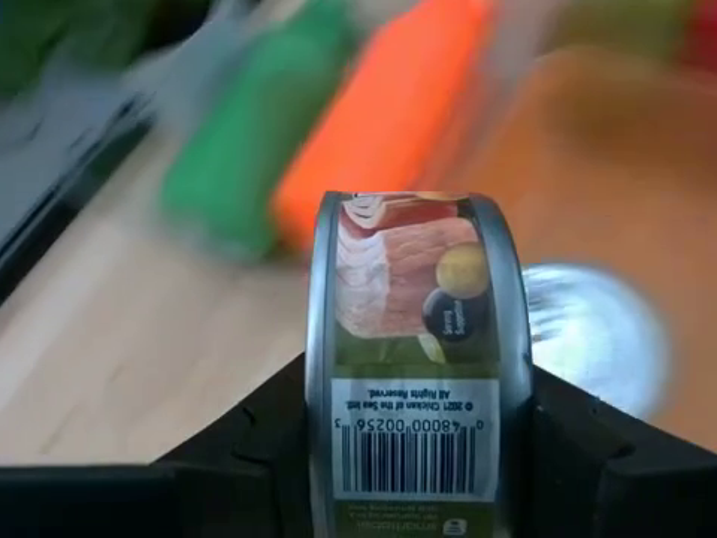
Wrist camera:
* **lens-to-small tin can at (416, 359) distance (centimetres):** 7.1
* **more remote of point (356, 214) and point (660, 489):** point (356, 214)
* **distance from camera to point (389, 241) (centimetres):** 8.2
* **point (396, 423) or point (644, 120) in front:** point (396, 423)
